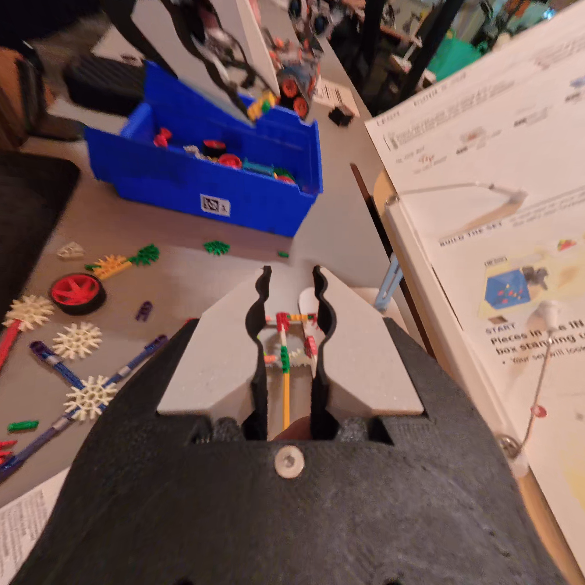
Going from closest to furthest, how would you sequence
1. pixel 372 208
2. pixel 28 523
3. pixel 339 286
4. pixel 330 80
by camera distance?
1. pixel 339 286
2. pixel 28 523
3. pixel 372 208
4. pixel 330 80

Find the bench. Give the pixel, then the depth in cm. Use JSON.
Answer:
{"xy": [177, 285], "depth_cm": 31.4}

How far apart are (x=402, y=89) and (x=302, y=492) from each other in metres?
1.156

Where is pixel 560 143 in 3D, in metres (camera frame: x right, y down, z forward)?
(0.207, -0.115, 0.190)

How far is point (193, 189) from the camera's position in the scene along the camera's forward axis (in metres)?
0.336

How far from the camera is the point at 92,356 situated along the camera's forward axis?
9.74 inches

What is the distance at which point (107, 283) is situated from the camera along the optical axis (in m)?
0.290

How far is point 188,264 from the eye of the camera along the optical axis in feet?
1.095

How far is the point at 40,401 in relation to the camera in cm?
21.9

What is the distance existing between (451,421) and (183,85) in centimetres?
53.8

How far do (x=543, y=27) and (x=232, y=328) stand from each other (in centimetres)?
41.5

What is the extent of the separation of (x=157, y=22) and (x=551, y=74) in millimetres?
327

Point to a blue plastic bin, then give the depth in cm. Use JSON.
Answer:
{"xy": [202, 183], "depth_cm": 32.7}

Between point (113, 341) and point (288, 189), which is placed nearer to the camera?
point (113, 341)

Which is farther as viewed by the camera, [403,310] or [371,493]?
[403,310]

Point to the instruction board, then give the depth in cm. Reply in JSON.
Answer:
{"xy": [494, 221], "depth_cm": 19.1}

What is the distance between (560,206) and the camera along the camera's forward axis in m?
0.174

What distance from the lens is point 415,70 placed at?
0.799m

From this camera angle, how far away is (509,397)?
14.7 centimetres

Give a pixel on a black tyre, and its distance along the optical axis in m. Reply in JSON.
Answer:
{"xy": [77, 292], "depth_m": 0.265}

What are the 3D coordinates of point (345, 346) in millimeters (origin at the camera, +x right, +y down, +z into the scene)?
(18, 18, 81)
